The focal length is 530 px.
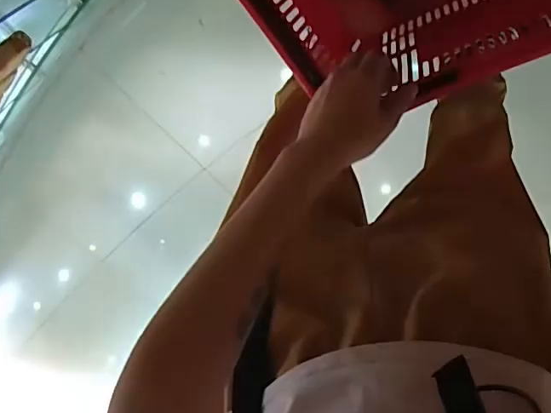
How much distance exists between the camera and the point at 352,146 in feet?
1.483

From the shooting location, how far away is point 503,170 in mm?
673

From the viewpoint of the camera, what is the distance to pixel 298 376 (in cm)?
44.6

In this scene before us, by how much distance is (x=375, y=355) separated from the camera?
426mm

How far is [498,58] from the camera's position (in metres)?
0.572

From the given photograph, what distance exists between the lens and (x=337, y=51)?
0.646 metres

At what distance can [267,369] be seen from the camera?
0.480 meters

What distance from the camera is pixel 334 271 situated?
21.37 inches

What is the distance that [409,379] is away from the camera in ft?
1.294
